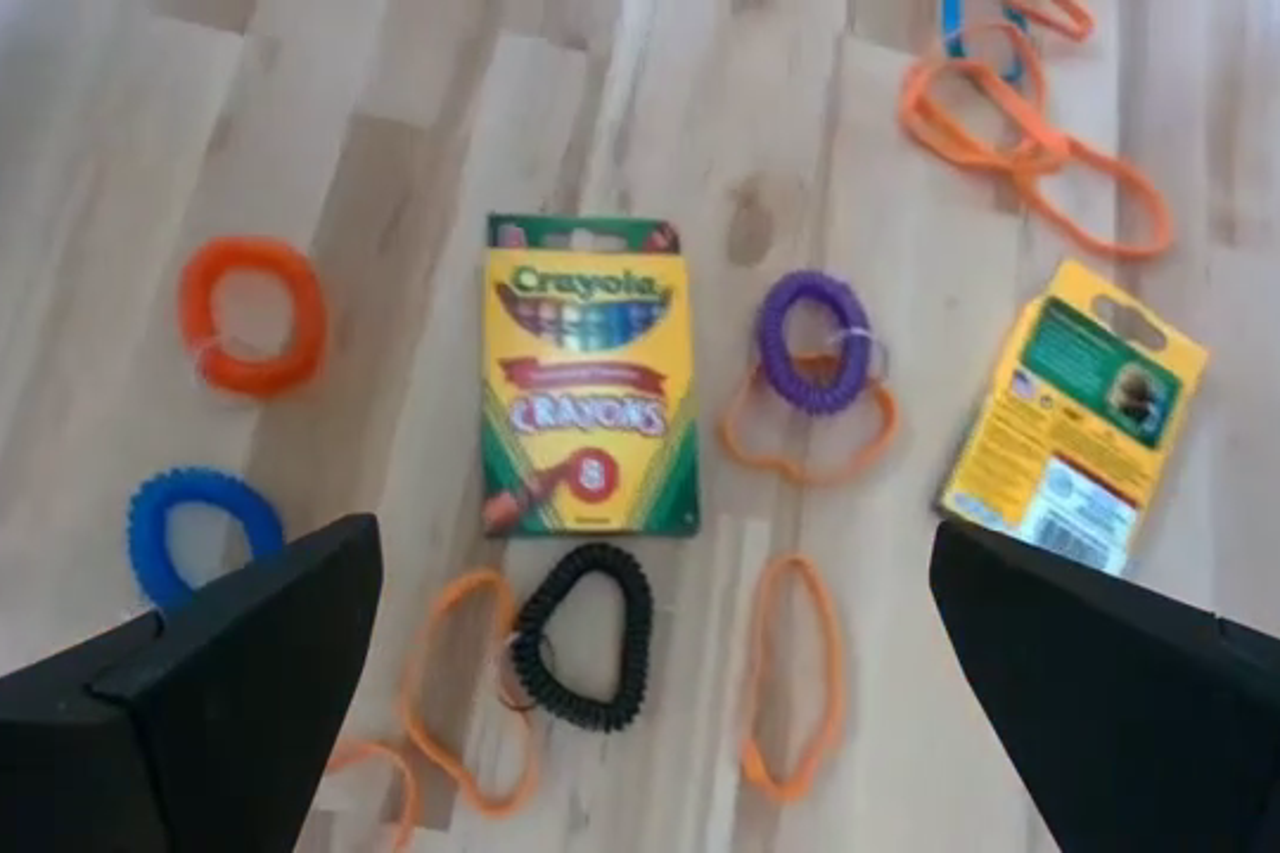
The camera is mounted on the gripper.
grip width for the face-up crayon box seen at (589, 389) = 2.9 inches
the face-up crayon box seen at (589, 389) camera depth = 10.3 inches
